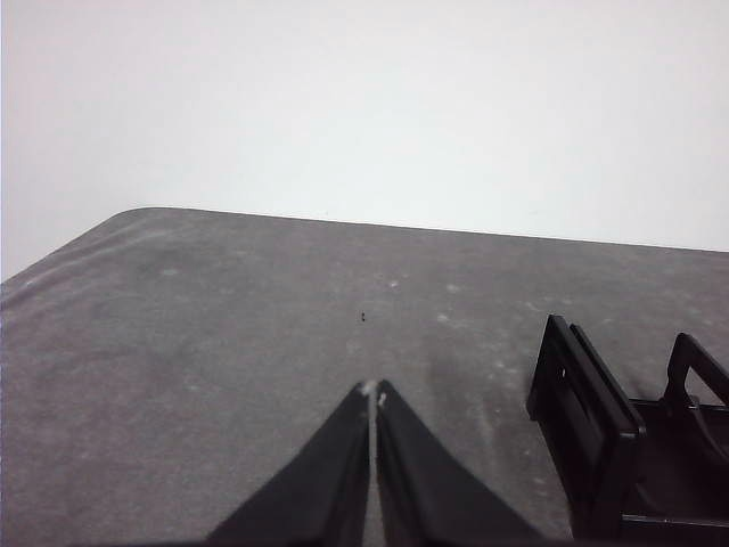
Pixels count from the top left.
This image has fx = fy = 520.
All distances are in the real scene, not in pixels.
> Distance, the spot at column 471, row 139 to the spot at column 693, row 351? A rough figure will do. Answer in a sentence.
The real-world distance between the spot at column 471, row 139 and the spot at column 693, row 351 is approximately 0.44m.
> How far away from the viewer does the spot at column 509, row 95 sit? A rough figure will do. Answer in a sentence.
Relative to the camera, the spot at column 509, row 95 sits at a depth of 0.67m.
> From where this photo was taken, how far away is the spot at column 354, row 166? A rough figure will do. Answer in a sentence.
The spot at column 354, row 166 appears at a camera distance of 0.71m.
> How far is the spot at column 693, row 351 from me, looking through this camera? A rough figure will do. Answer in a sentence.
Measured from the camera, the spot at column 693, row 351 is 0.32m away.
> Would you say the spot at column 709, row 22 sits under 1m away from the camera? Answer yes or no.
yes
